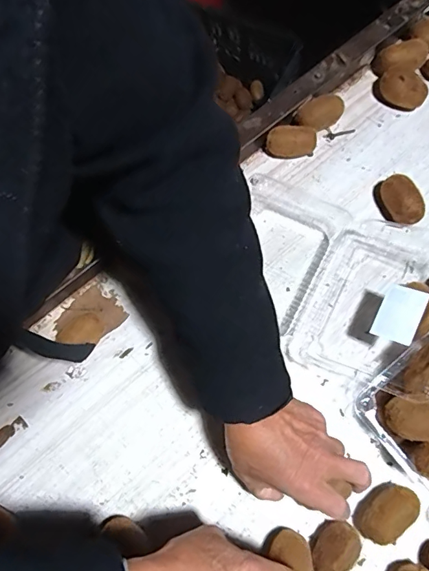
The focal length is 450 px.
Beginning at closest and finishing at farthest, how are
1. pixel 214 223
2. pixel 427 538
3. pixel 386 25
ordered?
pixel 214 223, pixel 427 538, pixel 386 25

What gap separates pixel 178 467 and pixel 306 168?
0.399 meters

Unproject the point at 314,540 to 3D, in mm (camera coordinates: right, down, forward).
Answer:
(102, 261, 447)

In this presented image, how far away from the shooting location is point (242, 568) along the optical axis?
0.349 m

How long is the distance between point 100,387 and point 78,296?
4.44 inches

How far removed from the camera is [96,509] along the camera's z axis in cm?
47.4

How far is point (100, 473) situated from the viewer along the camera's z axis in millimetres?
483

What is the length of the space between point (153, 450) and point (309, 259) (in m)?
0.284

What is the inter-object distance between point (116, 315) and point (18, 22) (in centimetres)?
38.2

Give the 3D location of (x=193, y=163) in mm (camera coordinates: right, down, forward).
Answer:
(-14, -83, 309)

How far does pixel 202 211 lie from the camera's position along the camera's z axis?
32.4 centimetres

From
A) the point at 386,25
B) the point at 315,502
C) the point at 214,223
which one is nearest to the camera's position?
the point at 214,223

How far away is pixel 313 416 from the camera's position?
416 millimetres

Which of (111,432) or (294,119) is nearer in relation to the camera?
(111,432)

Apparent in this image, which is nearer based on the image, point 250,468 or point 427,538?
point 250,468

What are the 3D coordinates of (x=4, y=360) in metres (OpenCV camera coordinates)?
(-0.245, 0.087, 0.527)

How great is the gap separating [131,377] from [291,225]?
26.5cm

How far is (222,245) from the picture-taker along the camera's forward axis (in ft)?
1.122

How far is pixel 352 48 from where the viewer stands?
2.012 feet

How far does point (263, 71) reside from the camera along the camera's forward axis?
1596mm

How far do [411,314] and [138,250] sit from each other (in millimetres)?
280

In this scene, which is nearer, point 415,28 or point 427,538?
point 427,538

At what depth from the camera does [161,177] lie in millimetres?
316
